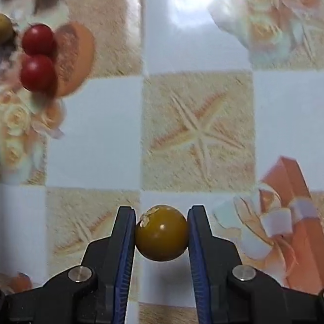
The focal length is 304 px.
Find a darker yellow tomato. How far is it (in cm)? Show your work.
Pixel: (161, 233)
Edge pixels: (160, 262), (162, 204)
Apparent span = √((162 − 160)² + (262 − 204)²) = 58 px
Actual span ≈ 2.3 cm
Depth = focal length × actual span / apparent span = 304 × 2.3 / 58 = 12.1 cm
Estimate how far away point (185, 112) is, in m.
0.167
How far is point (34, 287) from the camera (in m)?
0.176
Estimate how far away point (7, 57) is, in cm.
20.3
